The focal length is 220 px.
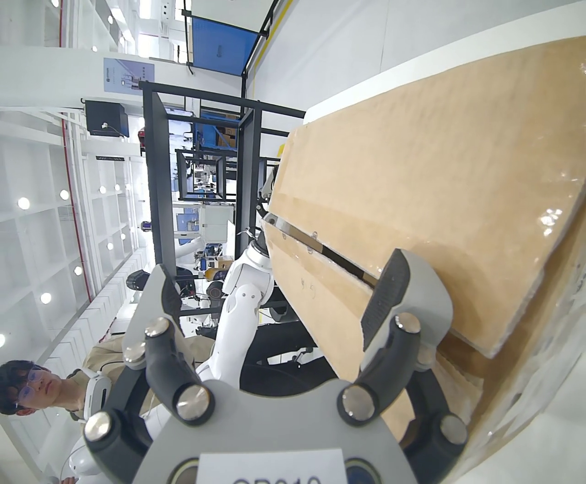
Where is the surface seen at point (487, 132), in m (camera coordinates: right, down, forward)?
(0.081, -0.044, 0.081)

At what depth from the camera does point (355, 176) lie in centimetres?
15.7

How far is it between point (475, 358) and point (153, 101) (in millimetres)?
841

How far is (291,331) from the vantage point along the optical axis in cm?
89.6

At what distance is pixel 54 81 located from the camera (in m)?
2.433

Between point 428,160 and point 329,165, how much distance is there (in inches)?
3.82

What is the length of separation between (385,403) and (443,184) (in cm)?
9.1

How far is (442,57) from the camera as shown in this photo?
0.256 meters

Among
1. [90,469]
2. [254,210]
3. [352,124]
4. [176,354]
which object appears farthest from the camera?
[254,210]

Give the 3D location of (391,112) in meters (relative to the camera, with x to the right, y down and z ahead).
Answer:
(0.063, -0.079, 0.127)

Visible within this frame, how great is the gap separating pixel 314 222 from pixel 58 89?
4.147m

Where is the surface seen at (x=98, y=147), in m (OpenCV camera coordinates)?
(-3.252, -1.682, 3.692)

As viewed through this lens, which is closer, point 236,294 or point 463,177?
point 463,177

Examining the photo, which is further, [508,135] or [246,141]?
[246,141]

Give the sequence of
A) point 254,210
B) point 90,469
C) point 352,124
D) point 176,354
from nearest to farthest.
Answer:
point 176,354 < point 352,124 < point 90,469 < point 254,210

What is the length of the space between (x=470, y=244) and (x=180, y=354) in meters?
0.115

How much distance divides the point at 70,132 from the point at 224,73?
9.261 ft

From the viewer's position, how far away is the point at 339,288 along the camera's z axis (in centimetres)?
17.9

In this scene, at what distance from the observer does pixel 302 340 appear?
35.39 inches

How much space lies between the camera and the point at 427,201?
0.103 meters

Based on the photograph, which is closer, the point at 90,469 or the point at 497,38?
the point at 497,38

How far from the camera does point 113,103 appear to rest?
275.0 cm

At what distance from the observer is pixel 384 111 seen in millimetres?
132
